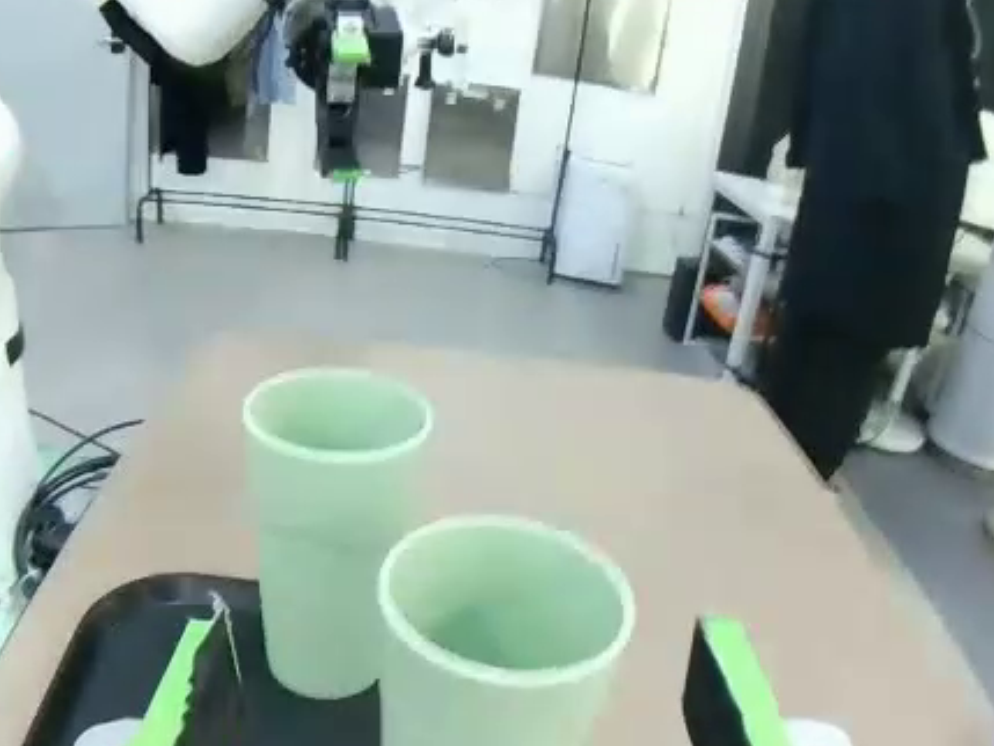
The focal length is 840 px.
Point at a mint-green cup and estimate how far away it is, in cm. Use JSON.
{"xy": [313, 515], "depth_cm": 36.1}
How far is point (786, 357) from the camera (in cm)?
224.6
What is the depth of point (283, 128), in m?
3.776
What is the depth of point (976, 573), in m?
2.135
